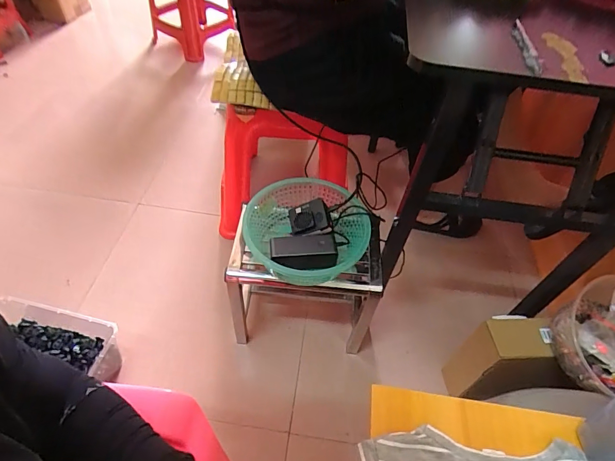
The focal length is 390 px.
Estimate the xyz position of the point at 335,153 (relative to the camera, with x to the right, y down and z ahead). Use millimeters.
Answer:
(99, -277, 1385)

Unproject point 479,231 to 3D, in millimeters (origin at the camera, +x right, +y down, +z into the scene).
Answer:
(573, 4, 1286)

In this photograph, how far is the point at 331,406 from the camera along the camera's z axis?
93.9 cm

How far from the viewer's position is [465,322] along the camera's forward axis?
3.653 feet

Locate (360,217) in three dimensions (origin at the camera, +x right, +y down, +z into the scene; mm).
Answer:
(110, -26, 792)

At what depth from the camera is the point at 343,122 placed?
3.004ft

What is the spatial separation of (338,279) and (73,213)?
972 millimetres

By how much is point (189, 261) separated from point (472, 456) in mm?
987

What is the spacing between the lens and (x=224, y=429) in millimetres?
874

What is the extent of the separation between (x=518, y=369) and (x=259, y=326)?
61.4 cm

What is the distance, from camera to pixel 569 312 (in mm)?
747

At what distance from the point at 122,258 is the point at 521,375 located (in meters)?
1.10

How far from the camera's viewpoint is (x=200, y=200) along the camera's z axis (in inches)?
64.53

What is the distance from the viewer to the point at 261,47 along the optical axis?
75.7cm

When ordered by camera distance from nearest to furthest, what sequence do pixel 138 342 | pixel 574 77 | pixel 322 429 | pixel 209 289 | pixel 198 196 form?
pixel 574 77, pixel 322 429, pixel 138 342, pixel 209 289, pixel 198 196

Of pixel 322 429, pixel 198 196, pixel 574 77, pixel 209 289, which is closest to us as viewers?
pixel 574 77

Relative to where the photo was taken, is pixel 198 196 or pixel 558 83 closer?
pixel 558 83

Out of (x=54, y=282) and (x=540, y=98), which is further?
(x=540, y=98)

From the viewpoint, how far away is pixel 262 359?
99.8cm

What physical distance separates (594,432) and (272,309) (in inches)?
30.31

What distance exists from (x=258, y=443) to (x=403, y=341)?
1.519 ft

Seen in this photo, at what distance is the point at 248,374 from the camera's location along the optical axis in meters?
0.96

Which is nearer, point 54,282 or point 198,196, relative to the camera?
point 54,282
